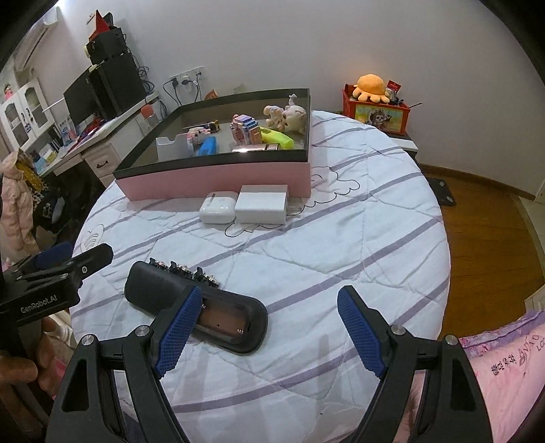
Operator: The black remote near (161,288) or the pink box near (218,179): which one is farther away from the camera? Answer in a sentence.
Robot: I think the pink box.
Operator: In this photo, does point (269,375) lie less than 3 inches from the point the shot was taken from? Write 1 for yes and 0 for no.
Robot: 0
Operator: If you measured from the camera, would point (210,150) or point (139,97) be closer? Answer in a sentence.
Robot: Point (210,150) is nearer.
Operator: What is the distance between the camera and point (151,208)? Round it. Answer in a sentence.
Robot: The camera is 10 inches from point (151,208).
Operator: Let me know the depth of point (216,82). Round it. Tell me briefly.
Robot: Roughly 38 inches.
